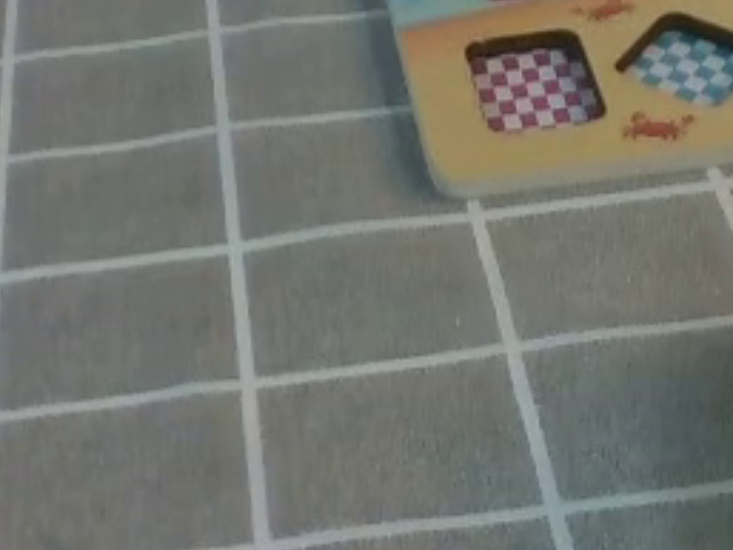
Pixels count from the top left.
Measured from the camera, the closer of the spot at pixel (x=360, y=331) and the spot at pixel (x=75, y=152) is the spot at pixel (x=360, y=331).
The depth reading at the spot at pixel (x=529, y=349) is thirty centimetres.
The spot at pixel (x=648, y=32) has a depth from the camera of thirty-seven centimetres.
